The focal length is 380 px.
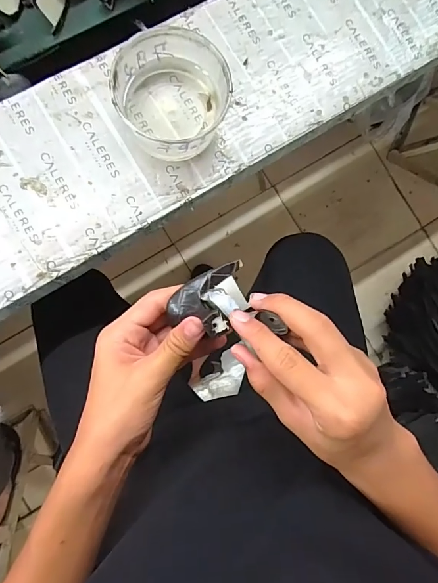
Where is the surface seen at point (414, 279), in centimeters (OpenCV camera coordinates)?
(64.7, -4.0, 124.7)

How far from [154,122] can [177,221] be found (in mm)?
871

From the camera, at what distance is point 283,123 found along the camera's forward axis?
44.8 centimetres

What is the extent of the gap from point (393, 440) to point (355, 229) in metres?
1.238

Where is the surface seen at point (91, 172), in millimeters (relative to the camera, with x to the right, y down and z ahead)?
(-142, -133, 419)

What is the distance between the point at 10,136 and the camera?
1.360ft

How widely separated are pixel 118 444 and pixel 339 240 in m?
1.266

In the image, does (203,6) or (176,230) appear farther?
(176,230)

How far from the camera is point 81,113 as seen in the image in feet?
1.393

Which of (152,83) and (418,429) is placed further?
(418,429)

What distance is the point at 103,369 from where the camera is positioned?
10.75 inches

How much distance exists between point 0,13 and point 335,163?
3.938ft

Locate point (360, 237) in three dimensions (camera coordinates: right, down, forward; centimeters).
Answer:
(51.9, -19.7, 138.8)

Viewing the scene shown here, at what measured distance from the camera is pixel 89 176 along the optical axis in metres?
0.419

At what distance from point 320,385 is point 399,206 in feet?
4.561

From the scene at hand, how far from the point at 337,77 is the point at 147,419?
0.447m

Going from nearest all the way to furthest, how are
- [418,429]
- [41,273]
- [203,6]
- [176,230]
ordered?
[41,273] < [203,6] < [418,429] < [176,230]

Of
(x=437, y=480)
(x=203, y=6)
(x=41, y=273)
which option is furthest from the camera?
(x=203, y=6)

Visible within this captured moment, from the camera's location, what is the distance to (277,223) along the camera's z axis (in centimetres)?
134.8

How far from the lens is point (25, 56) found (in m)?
0.444

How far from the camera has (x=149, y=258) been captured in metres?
1.263

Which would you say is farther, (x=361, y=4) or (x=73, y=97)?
(x=361, y=4)

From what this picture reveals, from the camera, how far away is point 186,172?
0.431 meters
